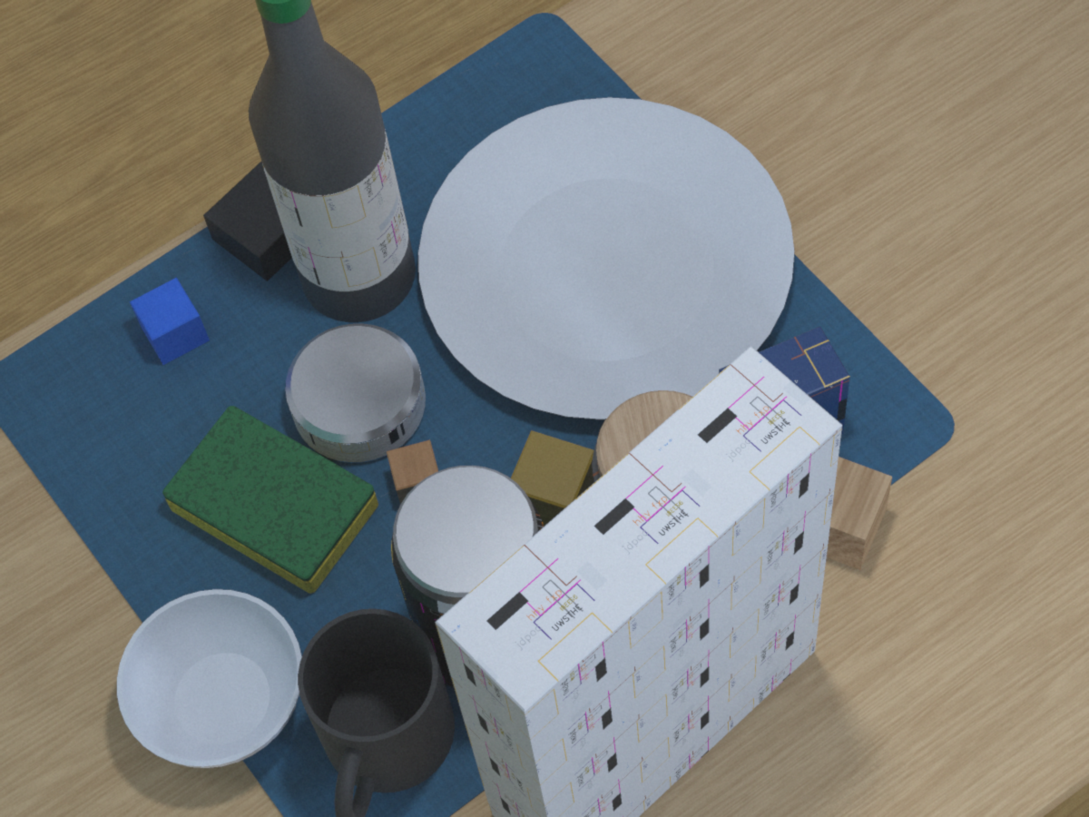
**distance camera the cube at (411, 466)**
4.4 feet

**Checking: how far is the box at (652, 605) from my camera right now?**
3.3 feet

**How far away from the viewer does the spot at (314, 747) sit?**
4.2 feet

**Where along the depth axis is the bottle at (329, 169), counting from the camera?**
4.1 feet

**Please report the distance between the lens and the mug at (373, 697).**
4.2 feet

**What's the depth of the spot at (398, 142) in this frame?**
4.8 feet

